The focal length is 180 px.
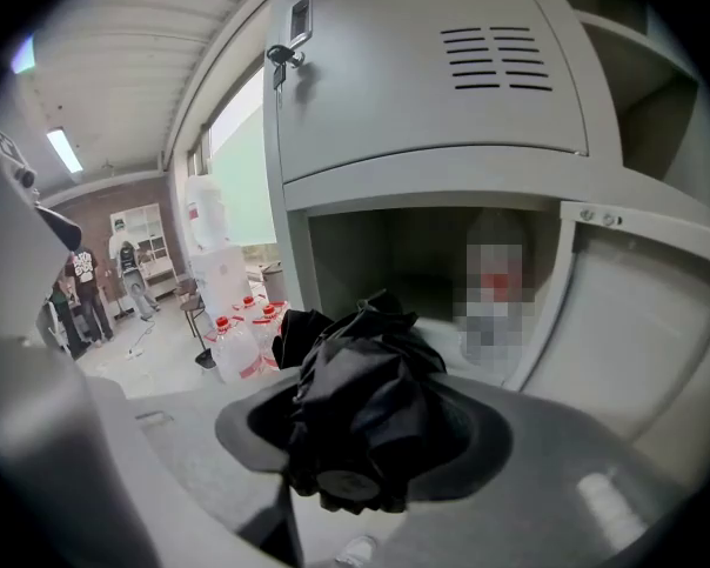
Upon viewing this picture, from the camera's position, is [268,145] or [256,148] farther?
[256,148]

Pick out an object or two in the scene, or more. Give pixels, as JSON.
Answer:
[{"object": "umbrella", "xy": [360, 408]}]

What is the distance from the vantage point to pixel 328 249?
25.0 centimetres

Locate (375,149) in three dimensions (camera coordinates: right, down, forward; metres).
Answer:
(0.015, -0.101, 0.114)

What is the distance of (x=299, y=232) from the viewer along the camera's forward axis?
20.2 centimetres

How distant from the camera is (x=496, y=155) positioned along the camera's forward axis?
77 millimetres

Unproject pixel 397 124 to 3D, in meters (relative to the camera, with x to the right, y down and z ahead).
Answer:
(0.030, -0.114, 0.098)

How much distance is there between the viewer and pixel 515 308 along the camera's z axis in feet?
0.525

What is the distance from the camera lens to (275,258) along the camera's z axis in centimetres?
163.6

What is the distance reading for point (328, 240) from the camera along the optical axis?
248 mm

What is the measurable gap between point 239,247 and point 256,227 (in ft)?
2.097

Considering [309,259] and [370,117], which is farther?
[309,259]

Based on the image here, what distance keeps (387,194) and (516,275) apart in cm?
16.3

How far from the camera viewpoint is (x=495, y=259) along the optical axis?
0.165 meters

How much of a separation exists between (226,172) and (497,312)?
2.570m

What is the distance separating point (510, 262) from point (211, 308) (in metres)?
1.511

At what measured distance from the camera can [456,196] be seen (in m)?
0.108

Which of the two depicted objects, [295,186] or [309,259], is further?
[309,259]
